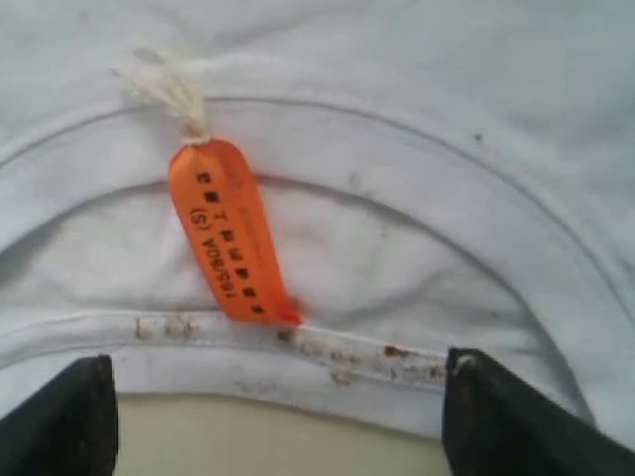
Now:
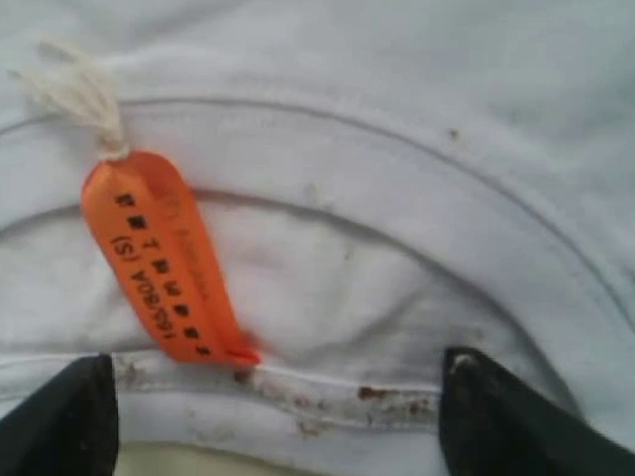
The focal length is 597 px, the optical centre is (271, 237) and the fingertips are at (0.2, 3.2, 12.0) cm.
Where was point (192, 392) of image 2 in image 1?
[240, 349]
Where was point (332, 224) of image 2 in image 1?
[371, 208]
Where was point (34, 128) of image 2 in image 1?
[128, 116]
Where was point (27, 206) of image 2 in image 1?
[112, 182]
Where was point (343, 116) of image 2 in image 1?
[386, 118]
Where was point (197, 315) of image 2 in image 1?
[255, 278]
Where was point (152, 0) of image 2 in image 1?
[235, 16]
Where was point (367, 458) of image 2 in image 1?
[390, 407]
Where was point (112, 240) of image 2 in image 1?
[190, 211]
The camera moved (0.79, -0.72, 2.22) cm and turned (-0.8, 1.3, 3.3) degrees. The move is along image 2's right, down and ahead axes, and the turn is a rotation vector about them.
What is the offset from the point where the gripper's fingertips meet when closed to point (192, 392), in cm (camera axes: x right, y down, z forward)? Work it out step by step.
Match in image 1: (240, 349)
Lens distortion: small
With the camera's turn undone = (240, 349) rotated by (0.8, -1.3, -3.3) degrees = (233, 343)
Disparity in y = 343 - 392 = -49 px
Pixels from centre = 343 - 237 = 106 px
Depth = (focal length × move down - pixels from centre × move ahead) / disparity = (597 × (-0.72) - 106 × 2.22) / (-49) = (-429.84 - 235.32) / (-49) = -665.16 / (-49) = 13.6 cm
Right of the camera = (x - centre x) × depth / focal length = (192 - 271) × 13.6 / 597 = -1.8 cm
Down from the camera = (y - centre y) × depth / focal length = (392 - 237) × 13.6 / 597 = 3.5 cm
From the fingertips = (right, down, depth) - fingertips = (-1.8, 3.5, 13.6) - (0.2, 3.2, 12.0) = (-2.0, 0.3, 1.6) cm
Between the fingers? maybe
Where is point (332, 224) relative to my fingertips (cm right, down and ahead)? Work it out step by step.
Match in image 1: (371, 208)
Lens distortion: small
With the camera's turn undone = (371, 208) rotated by (0.8, -1.3, -3.3) degrees = (355, 194)
Disparity in y = 194 - 224 = -30 px
Pixels from centre = 194 - 237 = -43 px
Depth = (focal length × move down - pixels from centre × move ahead) / disparity = (597 × (-0.72) - (-43) × 2.22) / (-30) = (-429.84 - (-95.46)) / (-30) = -334.38 / (-30) = 11.1 cm
Right of the camera = (x - centre x) × depth / focal length = (332 - 271) × 11.1 / 597 = 1.1 cm
Down from the camera = (y - centre y) × depth / focal length = (224 - 237) × 11.1 / 597 = -0.2 cm
From the fingertips = (right, down, depth) - fingertips = (1.1, -0.2, 11.1) - (0.2, 3.2, 12.0) = (0.9, -3.4, -0.9) cm
Between the fingers? no
